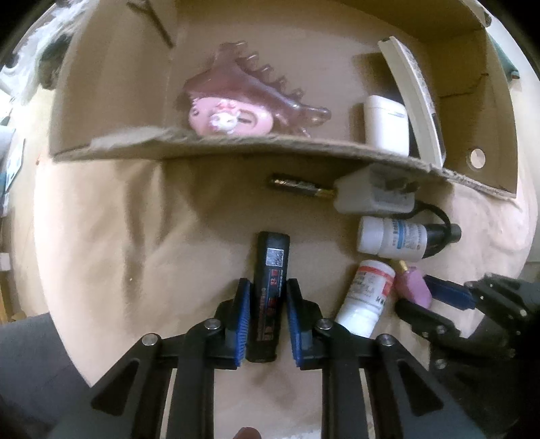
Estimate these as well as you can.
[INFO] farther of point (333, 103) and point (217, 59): point (333, 103)
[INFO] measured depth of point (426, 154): 116 mm
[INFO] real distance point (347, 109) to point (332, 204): 81 mm
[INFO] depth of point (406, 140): 126 mm
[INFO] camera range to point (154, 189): 122 mm
